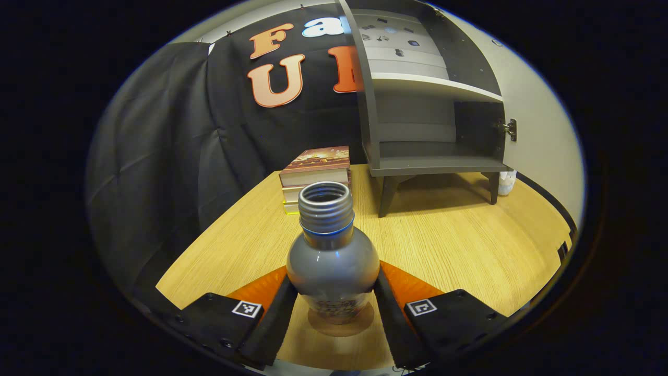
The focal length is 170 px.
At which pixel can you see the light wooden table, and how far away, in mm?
[449,245], 275 mm

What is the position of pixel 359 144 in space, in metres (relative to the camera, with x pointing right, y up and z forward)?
(0.129, 0.247, 0.755)

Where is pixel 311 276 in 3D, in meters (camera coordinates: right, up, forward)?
(-0.013, -0.061, 0.091)

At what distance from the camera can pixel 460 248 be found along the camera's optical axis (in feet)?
0.841

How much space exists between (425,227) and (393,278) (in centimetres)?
29.6

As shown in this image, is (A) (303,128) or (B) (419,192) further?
(A) (303,128)

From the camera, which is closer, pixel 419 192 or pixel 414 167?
pixel 414 167

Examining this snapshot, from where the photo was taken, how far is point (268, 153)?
85.4cm

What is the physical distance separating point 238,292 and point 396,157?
0.401 m

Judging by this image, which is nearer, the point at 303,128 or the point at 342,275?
the point at 342,275

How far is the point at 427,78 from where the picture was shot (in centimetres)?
20.2

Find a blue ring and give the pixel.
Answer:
(331, 233)

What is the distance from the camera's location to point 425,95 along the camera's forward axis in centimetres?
41.0

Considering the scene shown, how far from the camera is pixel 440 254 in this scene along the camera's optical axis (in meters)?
0.261

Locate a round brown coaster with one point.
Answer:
(341, 326)

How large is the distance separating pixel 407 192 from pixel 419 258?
0.908 feet

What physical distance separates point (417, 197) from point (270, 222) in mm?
447

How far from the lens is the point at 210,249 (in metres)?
0.341

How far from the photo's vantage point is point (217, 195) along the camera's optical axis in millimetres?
797

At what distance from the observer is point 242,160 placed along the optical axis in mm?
883
